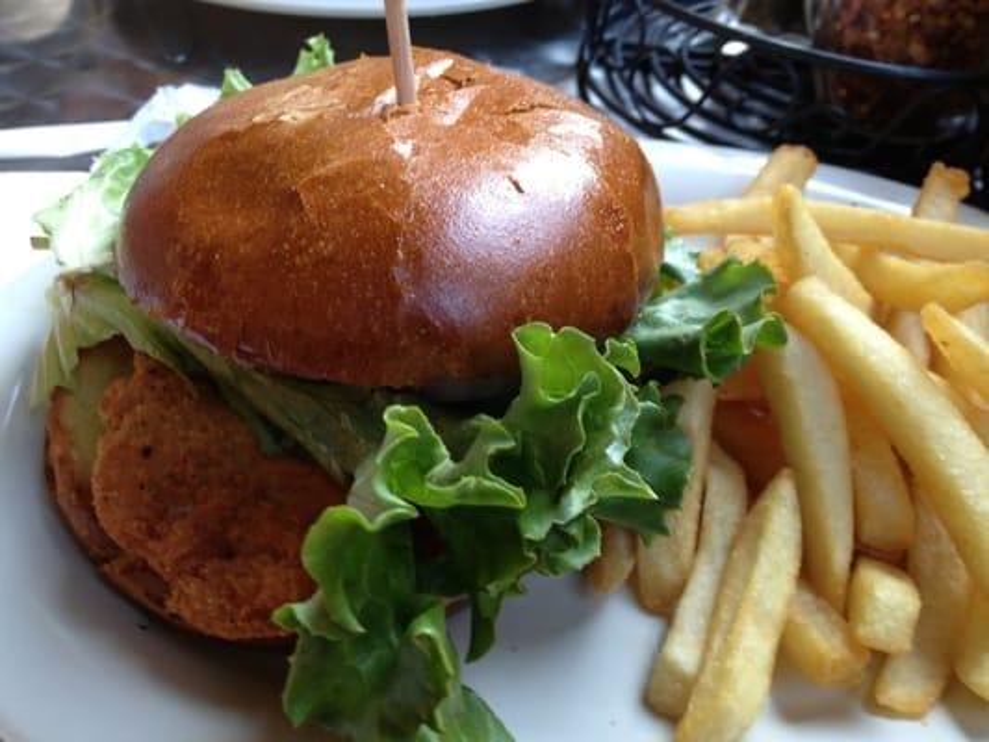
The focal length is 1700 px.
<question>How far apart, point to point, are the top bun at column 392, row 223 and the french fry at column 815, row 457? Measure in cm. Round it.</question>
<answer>10 centimeters</answer>
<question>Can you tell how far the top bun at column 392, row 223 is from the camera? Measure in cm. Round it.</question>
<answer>32 centimeters</answer>
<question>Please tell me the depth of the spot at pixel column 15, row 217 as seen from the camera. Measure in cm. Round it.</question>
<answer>44 centimeters</answer>
